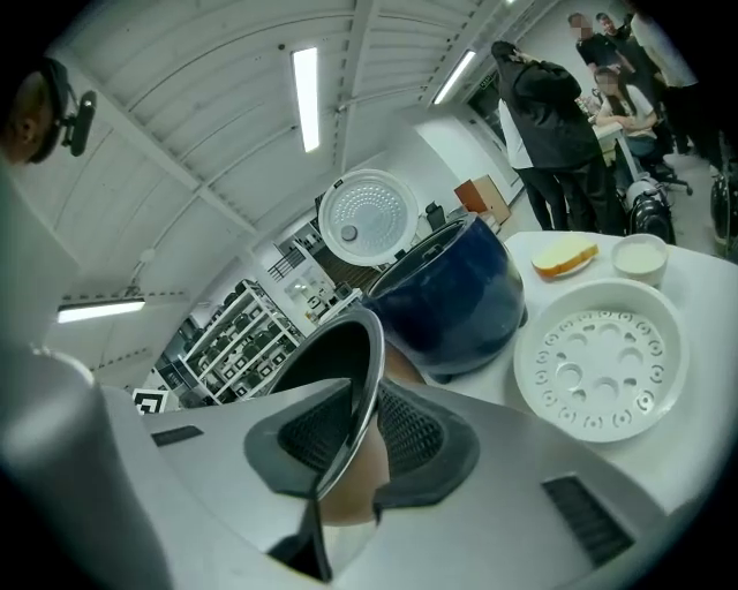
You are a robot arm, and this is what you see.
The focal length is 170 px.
In the real scene, the spot at [496, 367] and the rice cooker seen at [451, 301] are separated by 15.2 centimeters, point to point.
The estimated depth of the rice cooker seen at [451, 301] from the camera is 20.3 centimeters.
Comparing the spot at [496, 367] with the spot at [506, 225], the nearer to the camera is the spot at [496, 367].
For the spot at [506, 171] versus the spot at [516, 281], the deeper object is the spot at [506, 171].
Between the spot at [233, 364] and the spot at [212, 206], the greater distance from the camera belongs to the spot at [233, 364].
The spot at [437, 335] sits 22.2 centimeters from the camera.
